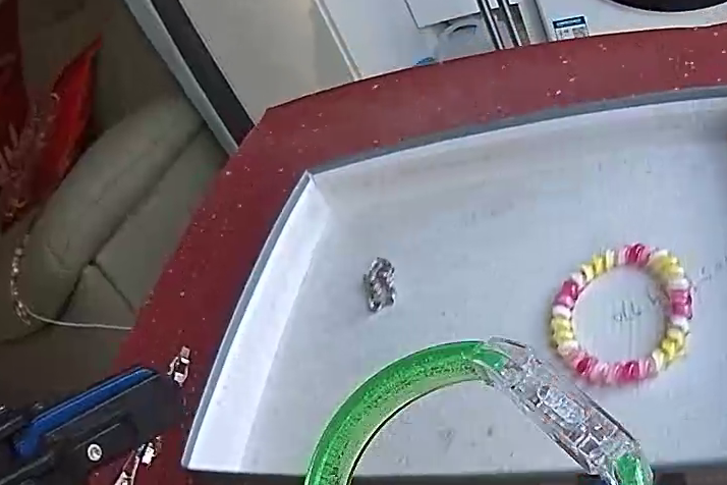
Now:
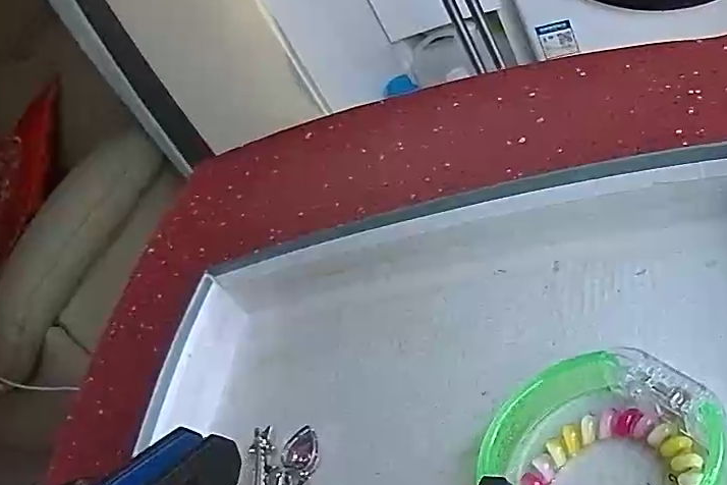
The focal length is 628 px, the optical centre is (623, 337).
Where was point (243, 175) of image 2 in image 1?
[315, 116]
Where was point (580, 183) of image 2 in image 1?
[606, 112]
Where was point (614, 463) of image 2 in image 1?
[623, 279]
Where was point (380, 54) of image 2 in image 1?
[409, 37]
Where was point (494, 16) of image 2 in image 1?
[516, 9]
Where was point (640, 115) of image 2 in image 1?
[648, 78]
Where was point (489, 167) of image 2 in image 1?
[533, 110]
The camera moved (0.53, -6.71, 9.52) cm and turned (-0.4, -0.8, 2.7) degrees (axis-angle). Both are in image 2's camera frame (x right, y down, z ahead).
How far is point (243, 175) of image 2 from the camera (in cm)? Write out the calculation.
Same point in image 1: (315, 116)
Lens distortion: too large to triangulate
Depth ~ 38.8 cm
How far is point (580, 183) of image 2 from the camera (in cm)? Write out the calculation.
Same point in image 1: (606, 112)
Lens distortion: too large to triangulate
Depth ~ 23.2 cm
